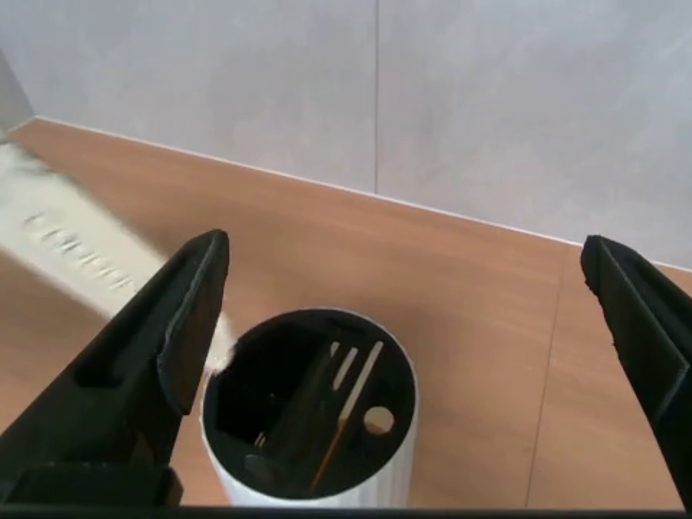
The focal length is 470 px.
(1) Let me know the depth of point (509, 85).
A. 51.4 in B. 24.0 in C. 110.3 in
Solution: B.
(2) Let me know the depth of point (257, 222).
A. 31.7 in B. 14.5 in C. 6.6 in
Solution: A.
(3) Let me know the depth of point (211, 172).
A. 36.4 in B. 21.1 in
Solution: A.
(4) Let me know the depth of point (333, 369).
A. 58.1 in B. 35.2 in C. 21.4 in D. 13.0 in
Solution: D.
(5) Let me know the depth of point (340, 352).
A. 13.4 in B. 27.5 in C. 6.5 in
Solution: A.
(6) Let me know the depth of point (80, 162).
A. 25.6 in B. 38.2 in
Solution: B.
